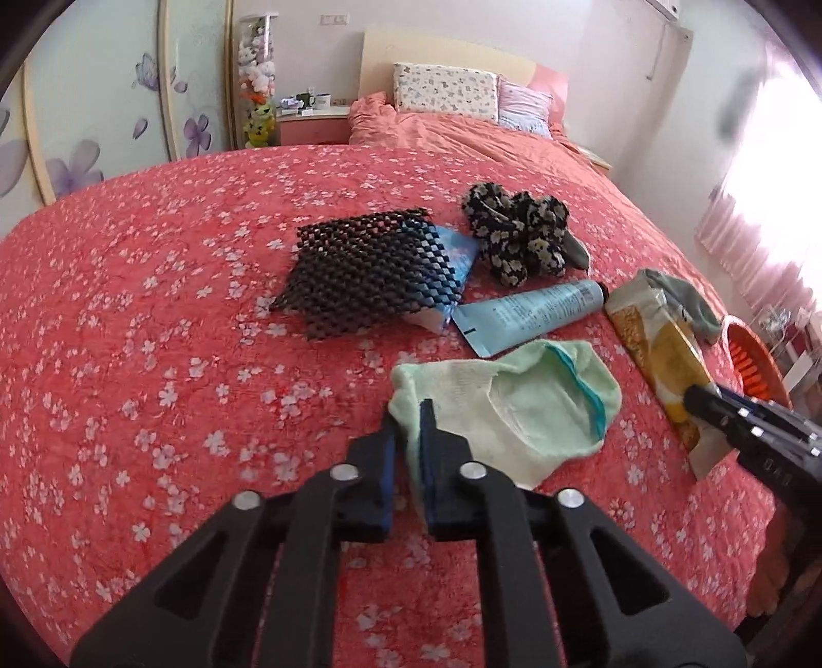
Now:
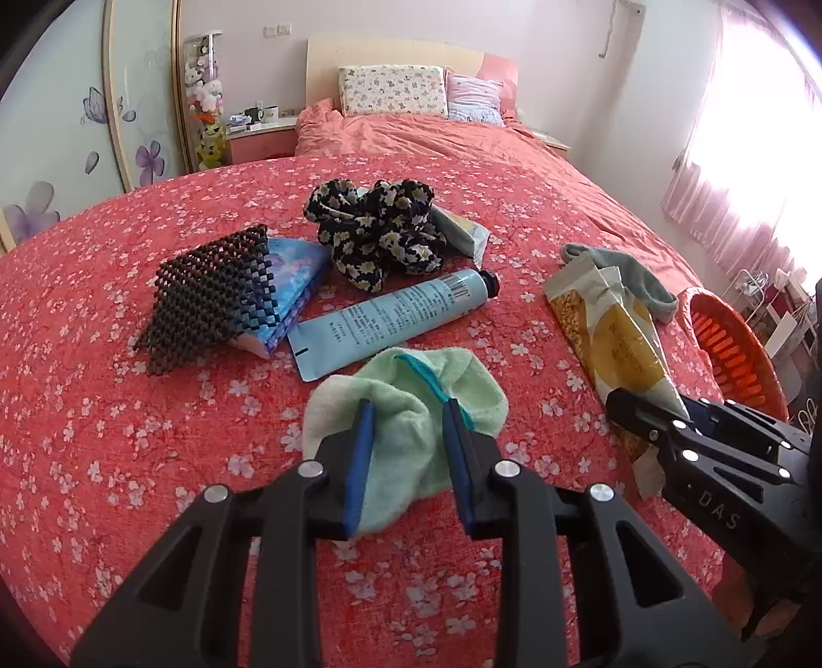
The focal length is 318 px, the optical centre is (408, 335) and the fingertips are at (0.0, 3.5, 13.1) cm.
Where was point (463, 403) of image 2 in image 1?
[590, 387]
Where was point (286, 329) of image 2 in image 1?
[453, 309]
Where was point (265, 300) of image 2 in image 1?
[449, 280]
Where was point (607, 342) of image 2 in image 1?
[664, 353]
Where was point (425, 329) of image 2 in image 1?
[563, 324]
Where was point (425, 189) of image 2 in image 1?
[564, 208]
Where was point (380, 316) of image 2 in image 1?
[535, 308]
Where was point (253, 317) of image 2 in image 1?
[442, 293]
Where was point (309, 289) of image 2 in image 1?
[467, 275]
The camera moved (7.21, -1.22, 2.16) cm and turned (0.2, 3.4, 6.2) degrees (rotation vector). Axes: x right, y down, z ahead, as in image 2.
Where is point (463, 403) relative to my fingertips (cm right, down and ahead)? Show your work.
In image 1: (590, 387)
Lens distortion: too large to triangulate
Depth ≈ 13.1 cm
Right of the camera = (x - centre x) * depth / focal length = (463 - 408) * 13.1 / 318 = 2.3 cm
Down from the camera = (y - centre y) * depth / focal length = (403 - 335) * 13.1 / 318 = 2.8 cm
Offset = (right, down, depth) - fingertips = (2.3, 2.8, 13.1) - (0.0, 3.5, 13.1) = (2.3, -0.7, 0.0) cm
Is that point where the fingertips would close? maybe
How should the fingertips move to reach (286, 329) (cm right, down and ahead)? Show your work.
In image 1: (453, 309)
Lens distortion: small
With the camera's turn undone = (453, 309) rotated by (-0.2, -3.4, -6.2) degrees = (431, 307)
Parallax in x = 431 - 286 = 145 px
Pixels from centre = 431 - 408 = 23 px
Depth = (focal length * move right - pixels from centre * move ahead) / parallax = (318 * 7.21 - 23 * 2.16) / 145 = (2292.78 - 49.68) / 145 = 2243.1 / 145 = 15.5 cm
Right of the camera ≈ -6.3 cm
Down from the camera ≈ -0.3 cm
Offset = (right, down, depth) - fingertips = (-6.3, -0.3, 15.5) - (0.0, 3.5, 13.1) = (-6.3, -3.8, 2.4) cm
Is that point where the fingertips would close? no
